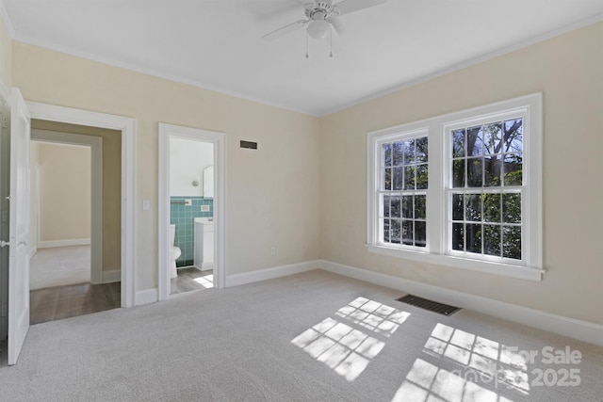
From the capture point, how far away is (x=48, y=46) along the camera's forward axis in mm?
3039

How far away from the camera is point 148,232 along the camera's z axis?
367 cm

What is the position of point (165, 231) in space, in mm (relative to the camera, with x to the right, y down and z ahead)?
(-1700, 376, 3766)

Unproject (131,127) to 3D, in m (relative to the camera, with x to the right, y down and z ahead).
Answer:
(-2.00, -0.86, 3.55)

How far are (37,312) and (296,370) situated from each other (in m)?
3.13

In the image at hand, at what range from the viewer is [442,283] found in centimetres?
369

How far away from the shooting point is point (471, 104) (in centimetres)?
342

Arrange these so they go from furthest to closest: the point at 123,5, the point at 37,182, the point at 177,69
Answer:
the point at 37,182, the point at 177,69, the point at 123,5

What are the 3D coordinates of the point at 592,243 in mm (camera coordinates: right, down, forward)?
(2558, 373, 2654)

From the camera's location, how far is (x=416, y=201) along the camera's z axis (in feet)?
13.2

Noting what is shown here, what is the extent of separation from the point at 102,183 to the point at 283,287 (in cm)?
326

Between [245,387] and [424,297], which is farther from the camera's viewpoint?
[424,297]

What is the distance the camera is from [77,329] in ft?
9.53

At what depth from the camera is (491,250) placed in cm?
333

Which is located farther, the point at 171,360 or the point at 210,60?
the point at 210,60

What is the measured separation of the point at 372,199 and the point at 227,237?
2211mm

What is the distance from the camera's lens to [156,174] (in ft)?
12.2

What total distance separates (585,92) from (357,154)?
8.71 ft

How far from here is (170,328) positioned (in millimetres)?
2947

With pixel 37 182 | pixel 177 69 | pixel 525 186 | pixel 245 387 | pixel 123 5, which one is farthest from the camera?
pixel 37 182

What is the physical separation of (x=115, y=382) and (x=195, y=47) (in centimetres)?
302

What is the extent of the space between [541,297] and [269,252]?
3407 millimetres
